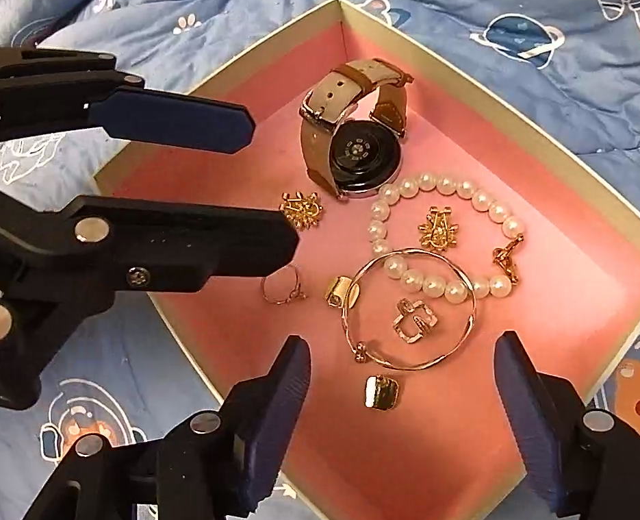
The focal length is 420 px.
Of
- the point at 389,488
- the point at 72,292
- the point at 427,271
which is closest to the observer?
the point at 72,292

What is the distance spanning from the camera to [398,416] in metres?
0.159

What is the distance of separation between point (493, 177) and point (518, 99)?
0.169 ft

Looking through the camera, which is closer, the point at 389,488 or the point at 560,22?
the point at 389,488

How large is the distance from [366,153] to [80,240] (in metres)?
0.144

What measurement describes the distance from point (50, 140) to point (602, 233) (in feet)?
1.061

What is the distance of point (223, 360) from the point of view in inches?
6.47

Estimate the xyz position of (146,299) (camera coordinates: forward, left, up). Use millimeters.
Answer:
(195, 87, -20)

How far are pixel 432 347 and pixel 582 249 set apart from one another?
0.081 meters

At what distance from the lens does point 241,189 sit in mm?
207

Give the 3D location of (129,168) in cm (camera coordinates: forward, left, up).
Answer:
(18.0, 9.1, 4.0)

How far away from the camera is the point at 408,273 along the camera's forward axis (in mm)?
172

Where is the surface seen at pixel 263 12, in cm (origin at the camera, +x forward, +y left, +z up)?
(24.2, 4.4, 16.0)

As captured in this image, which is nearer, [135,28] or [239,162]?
[239,162]

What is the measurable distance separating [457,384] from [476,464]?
35mm

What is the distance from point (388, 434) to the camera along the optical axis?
0.516 ft

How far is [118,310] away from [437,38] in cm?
23.0

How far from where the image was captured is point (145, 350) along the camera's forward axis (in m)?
0.187

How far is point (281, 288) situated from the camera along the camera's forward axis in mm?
185

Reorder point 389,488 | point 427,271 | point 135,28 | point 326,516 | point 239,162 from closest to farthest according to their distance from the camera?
point 326,516
point 389,488
point 427,271
point 239,162
point 135,28

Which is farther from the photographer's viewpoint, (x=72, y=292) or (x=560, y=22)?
(x=560, y=22)

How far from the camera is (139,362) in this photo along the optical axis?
18.5cm

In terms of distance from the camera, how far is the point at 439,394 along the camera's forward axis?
0.159 m
